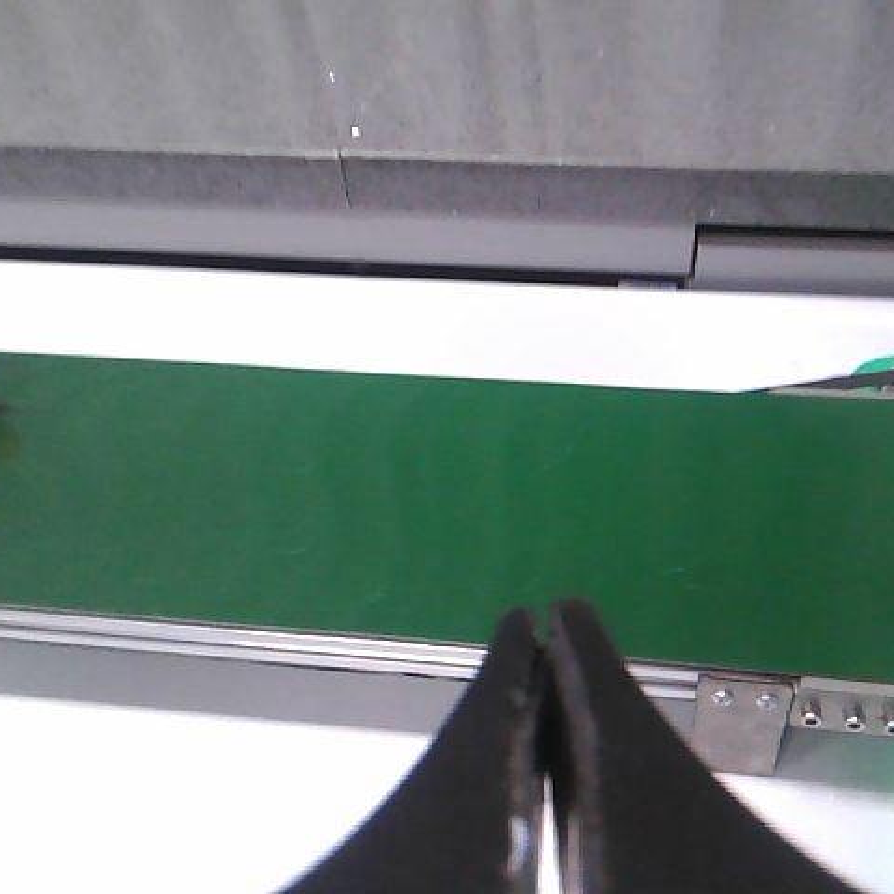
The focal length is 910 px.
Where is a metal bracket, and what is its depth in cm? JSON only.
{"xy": [740, 716], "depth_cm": 33.4}
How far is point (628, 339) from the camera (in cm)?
55.1
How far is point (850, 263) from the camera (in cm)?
55.8
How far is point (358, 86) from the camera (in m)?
0.603
